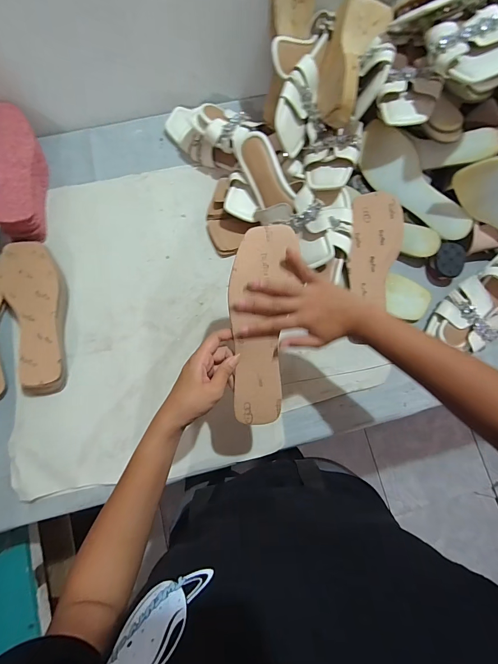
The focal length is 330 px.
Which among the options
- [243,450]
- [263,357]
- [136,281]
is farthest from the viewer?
[136,281]

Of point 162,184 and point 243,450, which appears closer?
point 243,450

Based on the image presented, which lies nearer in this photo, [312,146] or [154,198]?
[312,146]

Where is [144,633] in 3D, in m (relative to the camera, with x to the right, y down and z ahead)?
(-0.056, 0.161, 0.174)

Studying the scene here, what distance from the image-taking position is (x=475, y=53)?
0.433 m

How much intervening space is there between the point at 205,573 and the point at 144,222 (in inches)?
22.22

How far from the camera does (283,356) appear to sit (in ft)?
1.802

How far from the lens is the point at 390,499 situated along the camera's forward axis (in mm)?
1215

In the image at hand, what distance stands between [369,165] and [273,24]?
0.263 meters

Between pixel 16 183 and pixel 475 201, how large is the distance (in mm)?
740

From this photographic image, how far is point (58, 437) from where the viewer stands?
1.652 feet

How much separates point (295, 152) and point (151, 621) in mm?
606

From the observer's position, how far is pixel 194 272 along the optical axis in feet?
1.925

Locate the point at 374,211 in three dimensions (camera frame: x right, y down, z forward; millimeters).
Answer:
(215, -207, 558)

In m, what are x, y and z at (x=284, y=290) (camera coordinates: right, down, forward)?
(0.041, -0.049, 0.379)

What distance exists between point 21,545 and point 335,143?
35.76 inches

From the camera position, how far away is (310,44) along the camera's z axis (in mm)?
533

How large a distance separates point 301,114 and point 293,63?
70mm

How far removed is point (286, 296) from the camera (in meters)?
0.378

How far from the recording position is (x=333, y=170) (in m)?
0.550

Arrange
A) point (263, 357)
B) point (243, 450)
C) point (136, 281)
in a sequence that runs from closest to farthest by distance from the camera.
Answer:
1. point (263, 357)
2. point (243, 450)
3. point (136, 281)

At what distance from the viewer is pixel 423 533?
1.183 meters
